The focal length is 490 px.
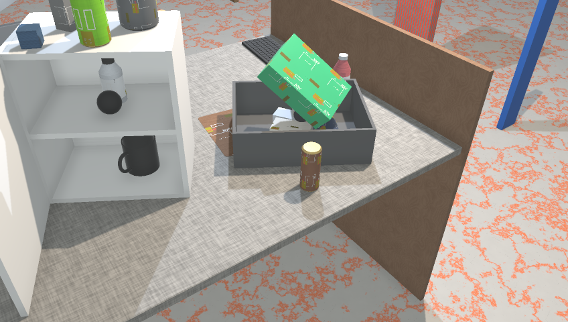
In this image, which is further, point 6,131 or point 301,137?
point 301,137

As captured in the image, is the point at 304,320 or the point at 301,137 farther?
the point at 304,320

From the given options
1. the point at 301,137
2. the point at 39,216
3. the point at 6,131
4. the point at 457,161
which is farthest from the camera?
the point at 457,161

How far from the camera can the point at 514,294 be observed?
2008mm

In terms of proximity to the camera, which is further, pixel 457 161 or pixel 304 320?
pixel 304 320

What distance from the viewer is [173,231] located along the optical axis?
1206mm

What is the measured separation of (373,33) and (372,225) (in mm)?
805

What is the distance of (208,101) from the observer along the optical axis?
5.584ft

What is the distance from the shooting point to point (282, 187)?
4.415ft

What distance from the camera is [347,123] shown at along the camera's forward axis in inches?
63.14

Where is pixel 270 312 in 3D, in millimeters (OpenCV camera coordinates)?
(-51, 591, 1917)

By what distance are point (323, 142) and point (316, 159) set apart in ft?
0.406

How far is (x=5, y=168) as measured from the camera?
3.219 ft

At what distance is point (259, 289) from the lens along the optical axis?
2003 millimetres

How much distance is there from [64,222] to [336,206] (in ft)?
2.259

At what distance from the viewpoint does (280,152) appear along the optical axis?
1.385 m

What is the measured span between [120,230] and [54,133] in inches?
10.95

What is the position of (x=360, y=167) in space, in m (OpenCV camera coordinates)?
(0.223, 0.018, 1.424)

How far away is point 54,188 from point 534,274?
6.245 ft

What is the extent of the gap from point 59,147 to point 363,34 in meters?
1.047

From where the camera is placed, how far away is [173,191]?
130.2 cm

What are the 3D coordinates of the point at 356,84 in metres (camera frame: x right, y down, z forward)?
(0.231, -0.246, 1.572)

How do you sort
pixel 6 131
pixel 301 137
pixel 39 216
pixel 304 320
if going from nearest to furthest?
pixel 6 131
pixel 39 216
pixel 301 137
pixel 304 320
